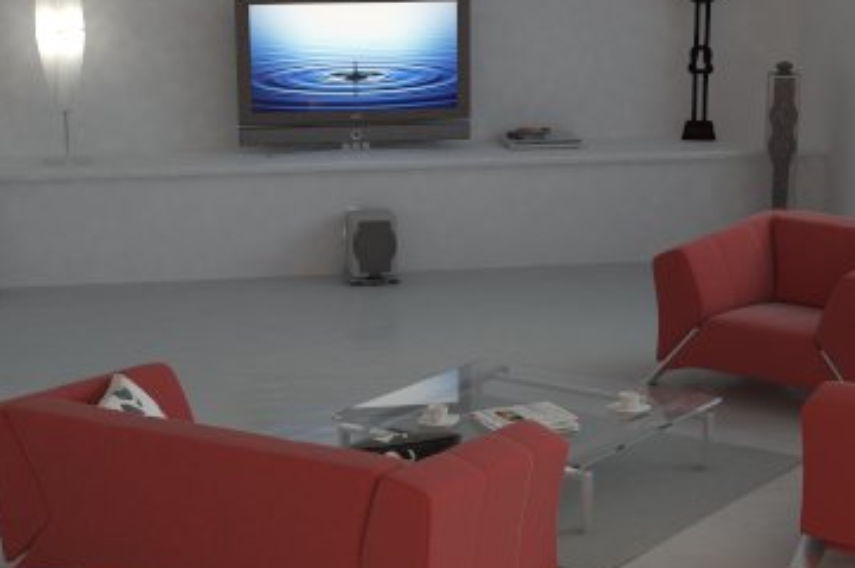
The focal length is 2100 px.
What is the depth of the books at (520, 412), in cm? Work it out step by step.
Edges: (473, 414), (578, 420)
Physical size ≈ 40.7 cm
Size in the image = √((578 - 473)² + (420 - 414)²) = 105 px
Distance = focal length · physical size / size in the image = 2100 · 40.7 / 105 = 814.0 cm
